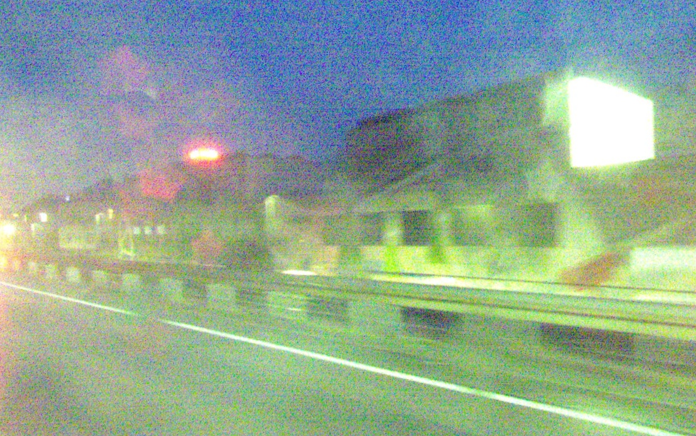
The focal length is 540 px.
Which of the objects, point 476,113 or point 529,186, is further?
point 476,113

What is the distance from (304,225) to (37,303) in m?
38.9

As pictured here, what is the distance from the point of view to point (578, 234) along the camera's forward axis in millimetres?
29514

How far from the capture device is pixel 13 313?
10344 mm

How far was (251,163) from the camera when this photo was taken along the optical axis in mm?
60156

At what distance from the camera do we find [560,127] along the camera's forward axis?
99.4 feet

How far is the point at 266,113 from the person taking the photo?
9.86 feet

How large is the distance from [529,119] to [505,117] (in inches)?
66.8

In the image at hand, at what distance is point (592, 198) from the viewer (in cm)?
2880

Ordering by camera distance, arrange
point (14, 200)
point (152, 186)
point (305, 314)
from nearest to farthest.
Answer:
point (305, 314) → point (14, 200) → point (152, 186)

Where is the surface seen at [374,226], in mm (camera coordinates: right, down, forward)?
(2199, 666, 42956)

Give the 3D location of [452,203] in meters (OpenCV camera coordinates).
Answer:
(7.21, -1.01, 36.75)

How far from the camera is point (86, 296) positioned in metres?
13.7

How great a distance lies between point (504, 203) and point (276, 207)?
88.4 feet

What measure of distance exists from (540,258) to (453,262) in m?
6.79

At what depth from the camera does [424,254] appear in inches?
1526

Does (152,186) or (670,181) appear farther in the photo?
(152,186)

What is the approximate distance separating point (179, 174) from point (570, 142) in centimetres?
5827

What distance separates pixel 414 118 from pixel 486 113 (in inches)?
252

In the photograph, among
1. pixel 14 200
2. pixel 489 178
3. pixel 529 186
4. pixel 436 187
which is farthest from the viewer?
pixel 14 200

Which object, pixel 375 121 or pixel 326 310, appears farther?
pixel 375 121

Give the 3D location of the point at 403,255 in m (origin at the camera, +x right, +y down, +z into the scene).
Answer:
(4.18, 2.76, 40.44)

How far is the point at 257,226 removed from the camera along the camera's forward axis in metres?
57.5
